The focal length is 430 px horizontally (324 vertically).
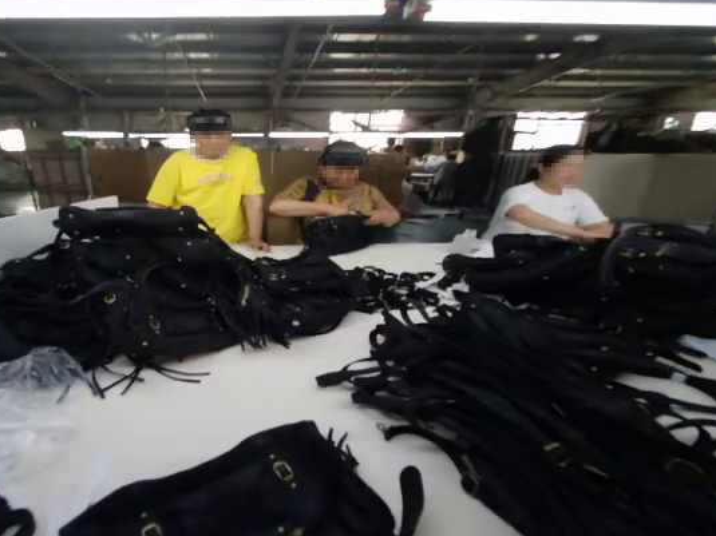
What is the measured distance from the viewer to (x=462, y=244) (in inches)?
73.87

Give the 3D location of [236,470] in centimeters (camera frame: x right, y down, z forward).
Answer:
(-14.5, 32.3, 49.5)

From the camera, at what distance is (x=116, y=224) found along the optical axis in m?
0.912

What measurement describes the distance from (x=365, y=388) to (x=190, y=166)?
1.405m

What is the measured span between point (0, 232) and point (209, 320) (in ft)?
2.228

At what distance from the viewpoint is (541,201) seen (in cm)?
221.1

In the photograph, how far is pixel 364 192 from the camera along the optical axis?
1911 millimetres

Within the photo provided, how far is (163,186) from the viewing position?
5.631ft

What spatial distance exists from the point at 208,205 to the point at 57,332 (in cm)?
112.2

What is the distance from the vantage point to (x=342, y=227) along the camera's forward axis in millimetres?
1682

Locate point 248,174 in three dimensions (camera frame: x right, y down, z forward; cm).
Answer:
(-45.3, -51.7, 173.1)

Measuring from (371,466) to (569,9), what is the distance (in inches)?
60.30

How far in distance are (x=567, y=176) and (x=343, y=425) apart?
2.048 meters

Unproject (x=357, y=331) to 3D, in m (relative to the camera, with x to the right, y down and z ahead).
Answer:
(-0.005, 0.201, 1.045)

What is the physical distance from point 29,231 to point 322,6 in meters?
1.087

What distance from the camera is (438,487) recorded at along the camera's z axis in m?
0.578

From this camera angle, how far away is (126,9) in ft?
3.179

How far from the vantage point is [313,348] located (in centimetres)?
94.8
